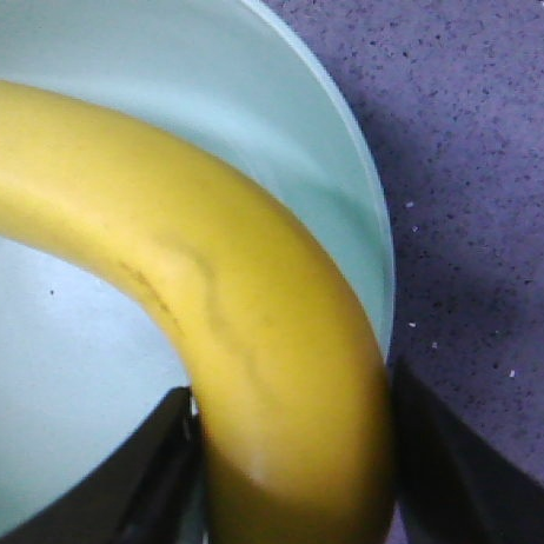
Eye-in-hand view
- please estimate depth for the banana at (57,173)
- 0.096 m.
- left/right + up/down from the gripper's centerline to the banana at (57,173)
- 0.040 m to the left, 0.052 m up.
- Figure out whether the green bowl at (41,365) lies left or right of the hand.
- Left.
- Teleop check — nudging the hand 0.06 m forward, would it still be short of the green bowl at (41,365)?
- Yes.
